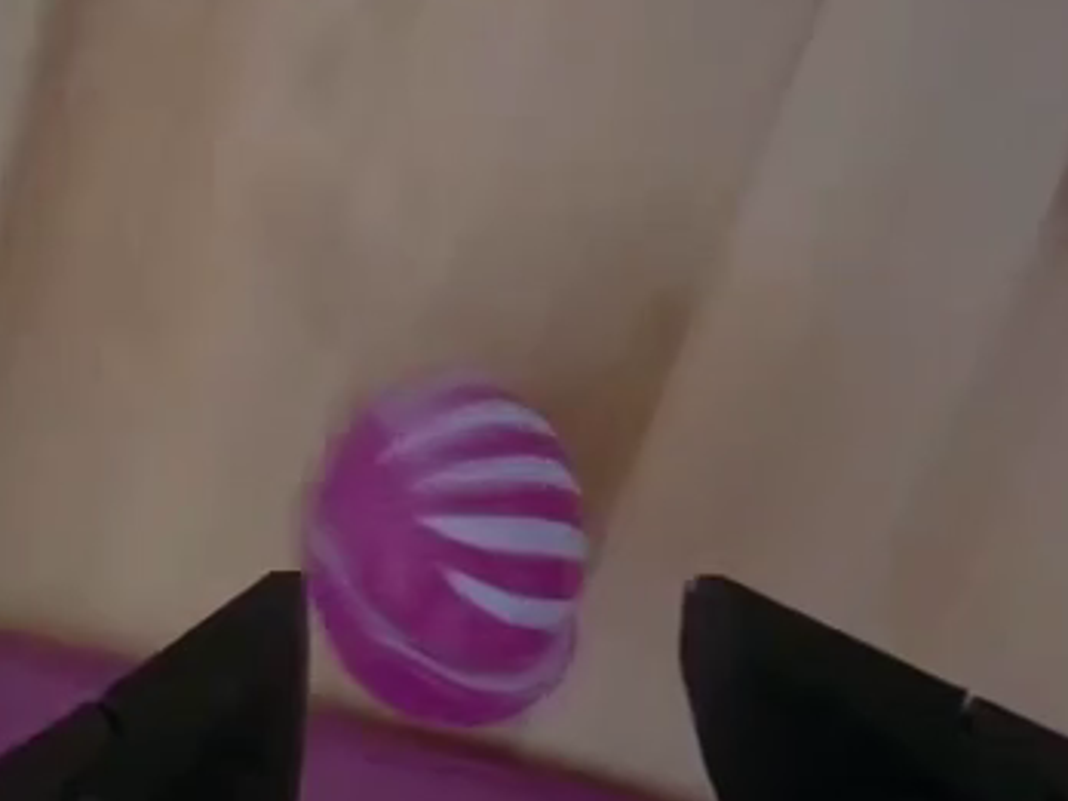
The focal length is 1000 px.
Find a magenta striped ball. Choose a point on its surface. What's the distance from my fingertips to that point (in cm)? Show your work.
Where the fingertips would meet: at (498, 628), depth ~ 11.0 cm
Magenta striped ball: at (455, 547), depth ~ 15.3 cm
Ahead = object depth - fingertip depth = 15.3 - 11.0 = 4.3 cm
Right of the fingertips ~ -0.2 cm
Down from the fingertips ~ -0.5 cm
Distance = sqrt(ahead**2 + right**2 + down**2) = sqrt(4.3**2 + (-0.2)**2 + (-0.5)**2) = 4.3 cm
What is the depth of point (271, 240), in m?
0.195
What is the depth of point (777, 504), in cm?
18.1
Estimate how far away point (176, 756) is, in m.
0.066
